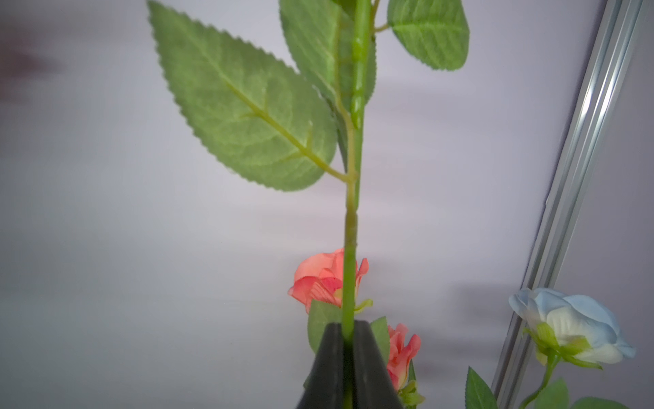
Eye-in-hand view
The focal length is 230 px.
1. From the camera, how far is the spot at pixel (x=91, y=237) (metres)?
Approx. 0.344 m.
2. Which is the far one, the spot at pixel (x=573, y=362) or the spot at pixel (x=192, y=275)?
The spot at pixel (x=192, y=275).
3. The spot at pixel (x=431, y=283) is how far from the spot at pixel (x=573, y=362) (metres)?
Approx. 0.189 m.
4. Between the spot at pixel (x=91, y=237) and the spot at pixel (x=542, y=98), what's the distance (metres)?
Approx. 0.707 m.
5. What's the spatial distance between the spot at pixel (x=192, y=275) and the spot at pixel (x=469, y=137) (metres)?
Approx. 0.476 m.
